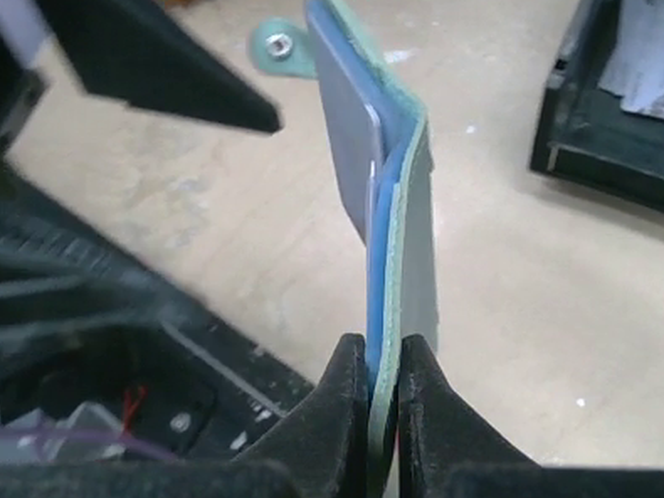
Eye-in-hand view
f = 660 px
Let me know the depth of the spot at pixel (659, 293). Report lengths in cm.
42.5 cm
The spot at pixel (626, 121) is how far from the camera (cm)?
44.5 cm
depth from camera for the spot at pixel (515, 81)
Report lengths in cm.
48.3 cm
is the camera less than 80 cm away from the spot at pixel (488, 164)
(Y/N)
Y
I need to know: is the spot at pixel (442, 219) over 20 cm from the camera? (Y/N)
Y
